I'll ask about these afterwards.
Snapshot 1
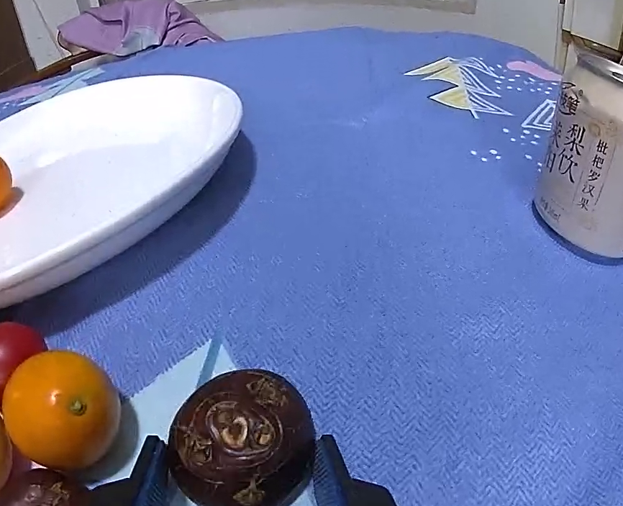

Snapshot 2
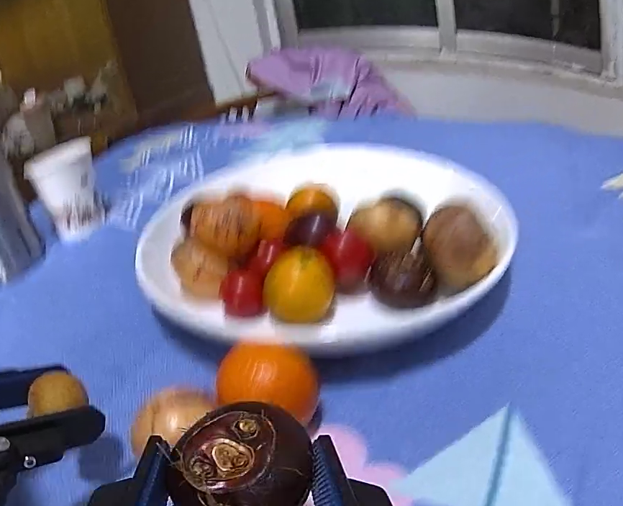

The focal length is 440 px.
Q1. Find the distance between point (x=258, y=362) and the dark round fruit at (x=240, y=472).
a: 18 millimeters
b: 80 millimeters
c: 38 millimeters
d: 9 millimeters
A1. b

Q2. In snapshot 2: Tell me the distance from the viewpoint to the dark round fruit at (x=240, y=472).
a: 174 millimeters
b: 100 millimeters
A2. b

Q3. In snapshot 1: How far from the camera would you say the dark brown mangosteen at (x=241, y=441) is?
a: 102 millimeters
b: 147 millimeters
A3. a

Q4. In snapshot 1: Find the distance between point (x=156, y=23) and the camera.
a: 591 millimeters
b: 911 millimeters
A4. b

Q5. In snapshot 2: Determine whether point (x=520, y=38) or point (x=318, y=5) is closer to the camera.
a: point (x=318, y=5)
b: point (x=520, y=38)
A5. b

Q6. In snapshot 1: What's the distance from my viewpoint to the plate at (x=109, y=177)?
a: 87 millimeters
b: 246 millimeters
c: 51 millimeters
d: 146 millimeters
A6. b

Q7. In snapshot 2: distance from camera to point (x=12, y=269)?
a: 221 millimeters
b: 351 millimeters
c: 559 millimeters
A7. b

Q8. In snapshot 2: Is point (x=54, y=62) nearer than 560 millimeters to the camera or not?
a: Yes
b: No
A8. b

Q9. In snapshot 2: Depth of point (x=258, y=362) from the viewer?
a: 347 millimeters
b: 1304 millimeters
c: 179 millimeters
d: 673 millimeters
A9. c

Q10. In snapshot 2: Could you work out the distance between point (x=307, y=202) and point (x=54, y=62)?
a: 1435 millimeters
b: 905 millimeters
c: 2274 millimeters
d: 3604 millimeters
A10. a

